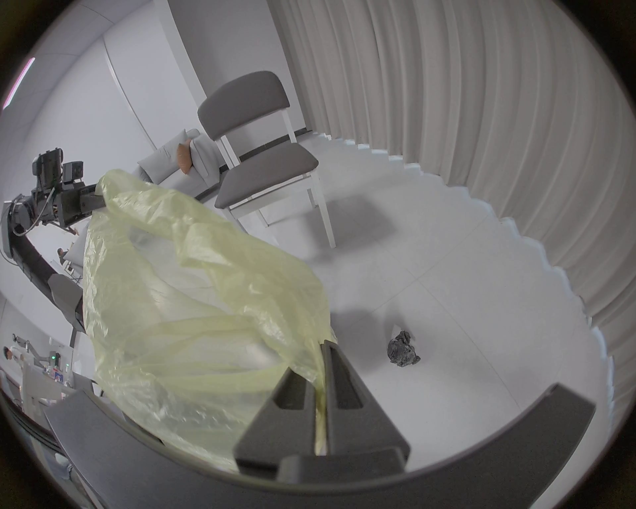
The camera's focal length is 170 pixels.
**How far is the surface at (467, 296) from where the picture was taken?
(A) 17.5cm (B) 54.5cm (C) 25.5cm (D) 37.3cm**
(B)

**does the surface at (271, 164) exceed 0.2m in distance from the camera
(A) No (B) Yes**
(B)

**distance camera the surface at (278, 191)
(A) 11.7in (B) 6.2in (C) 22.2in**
(C)

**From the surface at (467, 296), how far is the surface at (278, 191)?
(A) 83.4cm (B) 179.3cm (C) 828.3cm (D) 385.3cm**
(A)

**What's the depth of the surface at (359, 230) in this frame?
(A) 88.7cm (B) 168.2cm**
(A)

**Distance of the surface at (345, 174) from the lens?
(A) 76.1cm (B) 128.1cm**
(B)

